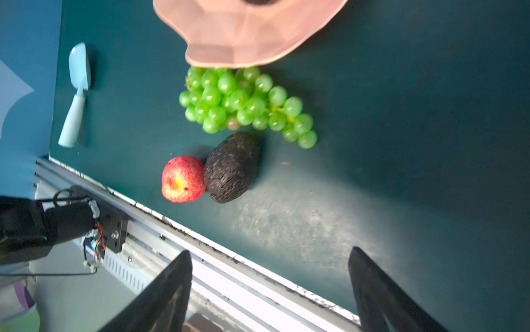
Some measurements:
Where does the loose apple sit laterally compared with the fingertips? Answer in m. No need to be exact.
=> Something like 0.10 meters left.
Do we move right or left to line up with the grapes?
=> Confirmed: left.
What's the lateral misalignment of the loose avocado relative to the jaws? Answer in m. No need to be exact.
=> 0.03 meters left.
